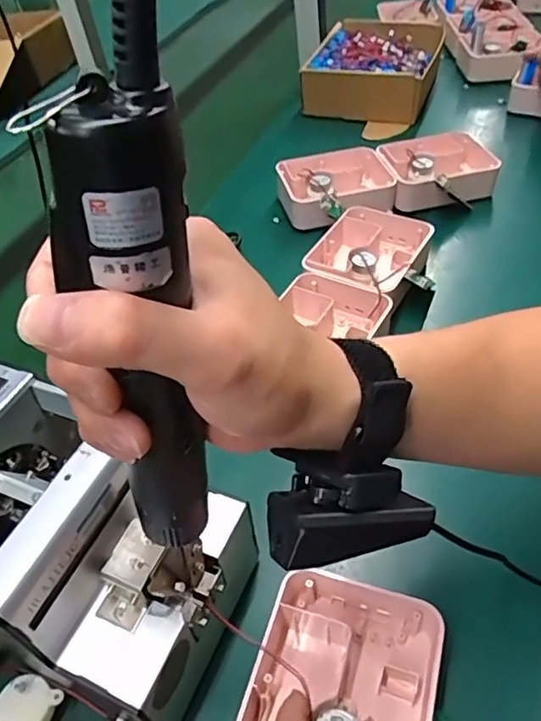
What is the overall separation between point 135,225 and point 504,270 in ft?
1.979

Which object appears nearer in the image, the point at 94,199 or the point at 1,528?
the point at 94,199

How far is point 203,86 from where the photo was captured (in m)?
1.219

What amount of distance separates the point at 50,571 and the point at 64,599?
0.049 metres

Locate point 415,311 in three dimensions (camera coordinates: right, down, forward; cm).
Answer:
(14.1, -4.7, 56.5)

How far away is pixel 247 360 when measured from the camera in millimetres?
189

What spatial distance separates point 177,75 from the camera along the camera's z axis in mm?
1424

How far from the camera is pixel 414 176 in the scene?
0.702m

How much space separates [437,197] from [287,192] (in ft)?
0.569

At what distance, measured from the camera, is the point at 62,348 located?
0.557 ft

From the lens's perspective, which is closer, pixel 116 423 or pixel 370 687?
pixel 116 423

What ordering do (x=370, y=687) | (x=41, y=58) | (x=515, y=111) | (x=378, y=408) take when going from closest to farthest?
1. (x=378, y=408)
2. (x=370, y=687)
3. (x=515, y=111)
4. (x=41, y=58)

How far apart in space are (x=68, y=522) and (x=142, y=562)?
4.6 cm

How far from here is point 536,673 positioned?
0.361 metres

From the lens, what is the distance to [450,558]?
0.395 meters

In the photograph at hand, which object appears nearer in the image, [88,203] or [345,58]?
[88,203]

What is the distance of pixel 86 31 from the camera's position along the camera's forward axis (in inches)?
41.06

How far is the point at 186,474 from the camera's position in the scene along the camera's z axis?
0.271 meters

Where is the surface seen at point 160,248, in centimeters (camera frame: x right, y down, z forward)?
(-3.3, -3.3, 17.4)

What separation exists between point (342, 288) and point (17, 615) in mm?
397

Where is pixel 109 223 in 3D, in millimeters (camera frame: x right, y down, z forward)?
(-45, -39, 164)

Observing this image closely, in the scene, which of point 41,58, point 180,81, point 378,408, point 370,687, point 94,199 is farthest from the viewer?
point 180,81

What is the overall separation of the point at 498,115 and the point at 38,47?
84.5cm
